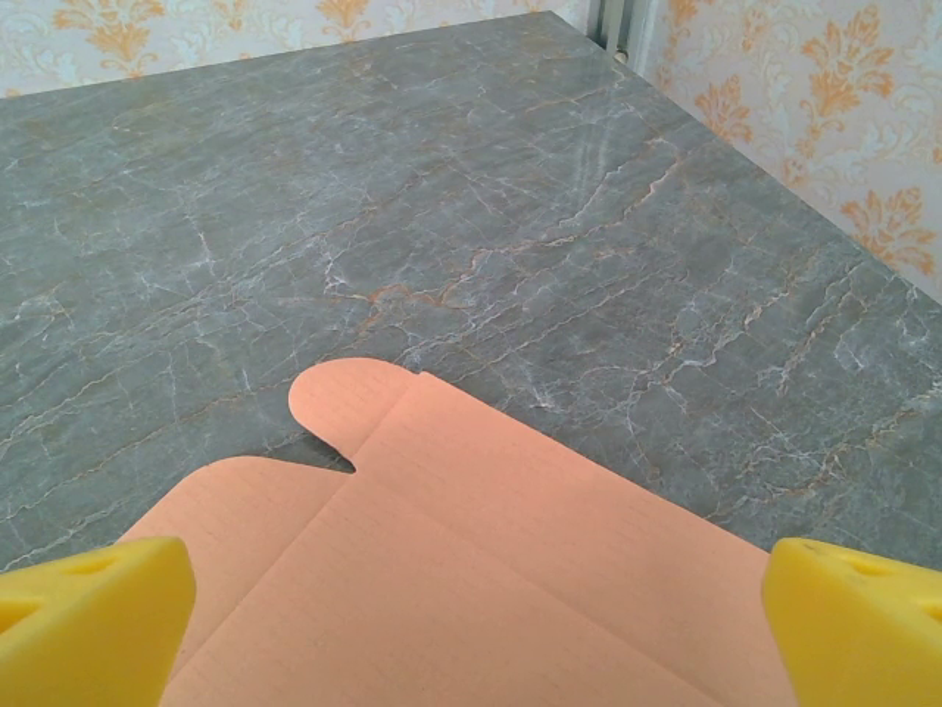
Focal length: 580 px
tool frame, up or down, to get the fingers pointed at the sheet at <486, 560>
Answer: Move down.
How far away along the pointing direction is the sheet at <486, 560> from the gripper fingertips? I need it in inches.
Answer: About 2.0 inches along the axis.
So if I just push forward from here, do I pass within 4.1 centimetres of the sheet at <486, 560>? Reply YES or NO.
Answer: NO
